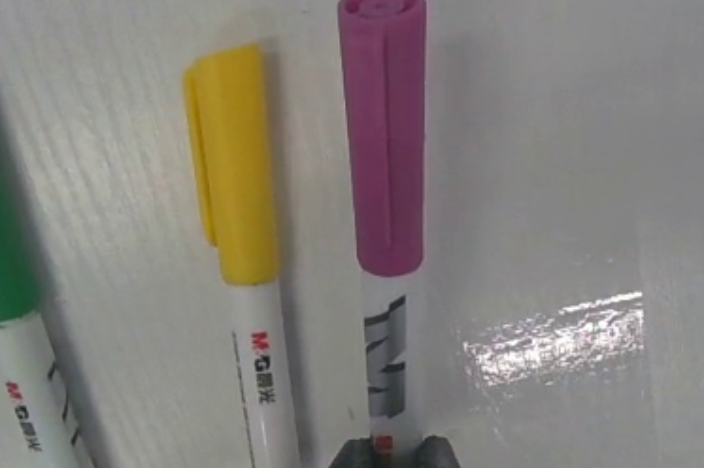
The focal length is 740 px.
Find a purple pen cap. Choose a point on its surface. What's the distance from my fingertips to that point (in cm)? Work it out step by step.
Where the fingertips would meet: at (399, 453), depth ≈ 14.8 cm
Purple pen cap: at (382, 19), depth ≈ 9.9 cm
Ahead = object depth − fingertip depth = 9.9 − 14.8 = -4.9 cm
Right of the fingertips ≈ 0.0 cm
Down from the fingertips ≈ -6.7 cm
Straight-line distance = √(ahead² + right² + down²) = √((-4.9)² + 0.0² + (-6.7)²) = 8.3 cm
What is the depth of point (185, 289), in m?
0.143
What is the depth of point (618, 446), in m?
0.167
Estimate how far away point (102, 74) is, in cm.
12.8
